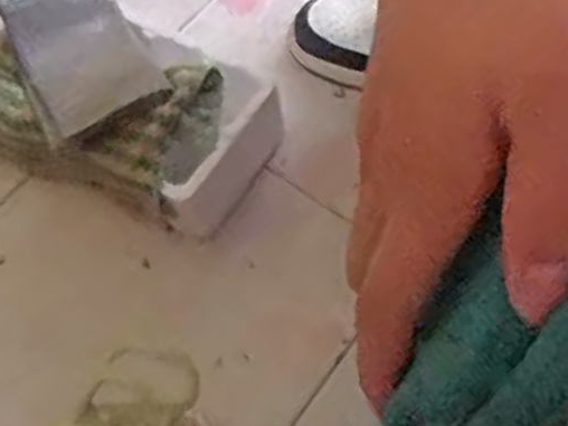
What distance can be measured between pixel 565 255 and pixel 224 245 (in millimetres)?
443

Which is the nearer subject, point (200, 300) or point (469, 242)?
point (469, 242)

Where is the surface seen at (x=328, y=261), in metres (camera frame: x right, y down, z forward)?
(0.034, 0.036, 0.605)

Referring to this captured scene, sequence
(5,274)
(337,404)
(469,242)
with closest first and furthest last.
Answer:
(469,242), (337,404), (5,274)

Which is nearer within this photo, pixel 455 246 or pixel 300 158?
pixel 455 246

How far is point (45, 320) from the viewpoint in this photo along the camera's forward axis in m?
0.617

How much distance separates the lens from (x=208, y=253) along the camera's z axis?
62.7cm

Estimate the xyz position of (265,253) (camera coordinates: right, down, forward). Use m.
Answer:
(-0.014, 0.031, 0.621)

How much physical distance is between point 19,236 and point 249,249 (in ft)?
0.617

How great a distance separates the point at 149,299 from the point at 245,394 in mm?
108

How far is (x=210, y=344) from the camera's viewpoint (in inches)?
23.52

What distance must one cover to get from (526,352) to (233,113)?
0.394 m

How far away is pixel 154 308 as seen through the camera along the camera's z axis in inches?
24.19

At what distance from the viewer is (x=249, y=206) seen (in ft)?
2.088

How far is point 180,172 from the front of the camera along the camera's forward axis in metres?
0.553

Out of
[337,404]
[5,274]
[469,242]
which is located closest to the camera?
[469,242]

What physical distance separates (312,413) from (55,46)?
0.330 metres

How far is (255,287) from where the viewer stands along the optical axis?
61.2 centimetres

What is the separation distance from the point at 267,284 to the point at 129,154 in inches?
5.80

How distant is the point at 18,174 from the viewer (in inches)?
25.91

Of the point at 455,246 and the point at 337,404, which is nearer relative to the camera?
the point at 455,246

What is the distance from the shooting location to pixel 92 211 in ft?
2.161

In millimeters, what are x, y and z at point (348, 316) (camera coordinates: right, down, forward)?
(47, 75, 579)
